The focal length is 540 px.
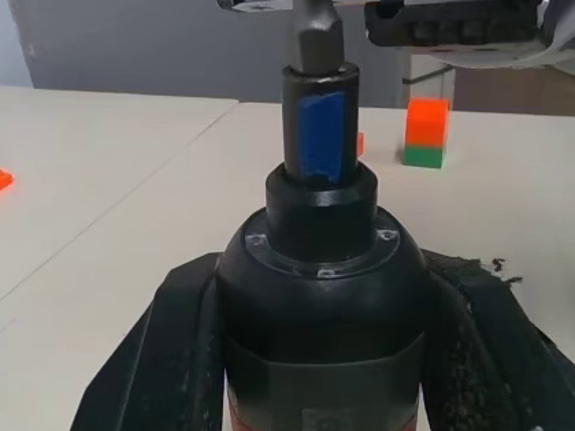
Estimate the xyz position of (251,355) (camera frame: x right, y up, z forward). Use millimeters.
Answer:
(-5, -20, 79)

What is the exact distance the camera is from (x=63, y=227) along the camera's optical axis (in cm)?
40.8

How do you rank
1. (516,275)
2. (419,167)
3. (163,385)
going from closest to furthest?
(163,385) < (516,275) < (419,167)

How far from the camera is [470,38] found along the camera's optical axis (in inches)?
4.31

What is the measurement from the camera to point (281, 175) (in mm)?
76

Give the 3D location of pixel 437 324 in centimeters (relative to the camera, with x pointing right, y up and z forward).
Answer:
(2.3, -1.7, 8.3)

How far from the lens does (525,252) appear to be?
342mm

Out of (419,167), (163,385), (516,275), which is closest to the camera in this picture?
(163,385)

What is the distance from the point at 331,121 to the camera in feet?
0.227

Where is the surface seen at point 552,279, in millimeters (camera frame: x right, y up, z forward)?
(154, -38, 317)

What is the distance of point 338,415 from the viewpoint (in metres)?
0.078

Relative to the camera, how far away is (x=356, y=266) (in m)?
0.075

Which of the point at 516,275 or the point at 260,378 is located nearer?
the point at 260,378

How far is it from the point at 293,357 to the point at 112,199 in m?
0.398

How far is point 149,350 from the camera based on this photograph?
6.9cm

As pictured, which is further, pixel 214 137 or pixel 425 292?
pixel 214 137

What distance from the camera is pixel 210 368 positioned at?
0.238ft

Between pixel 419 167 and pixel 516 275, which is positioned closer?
pixel 516 275

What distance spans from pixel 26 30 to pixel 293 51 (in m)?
0.949

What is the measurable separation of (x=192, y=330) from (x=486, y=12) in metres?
0.083

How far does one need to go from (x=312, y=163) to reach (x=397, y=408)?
0.132 ft

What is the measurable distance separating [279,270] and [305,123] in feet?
0.067

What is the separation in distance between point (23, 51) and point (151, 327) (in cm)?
93.7
